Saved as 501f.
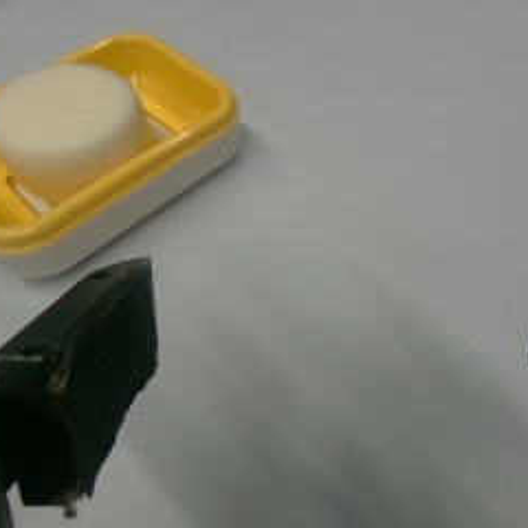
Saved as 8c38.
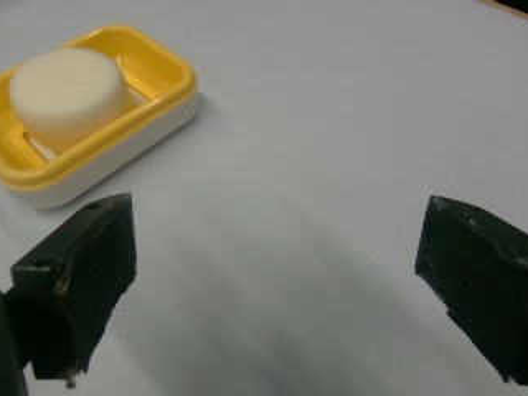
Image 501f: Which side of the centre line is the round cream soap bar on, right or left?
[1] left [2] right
[1] left

